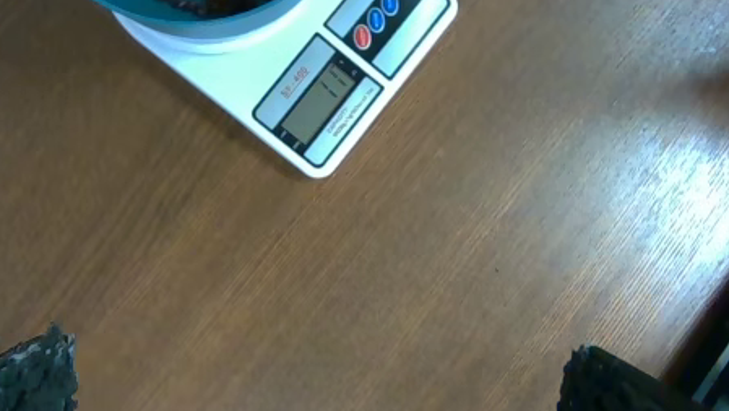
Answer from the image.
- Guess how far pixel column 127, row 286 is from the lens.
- 0.329 m
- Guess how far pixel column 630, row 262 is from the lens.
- 0.361 m
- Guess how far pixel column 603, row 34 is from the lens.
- 0.368 m
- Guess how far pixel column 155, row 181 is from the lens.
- 0.334 m
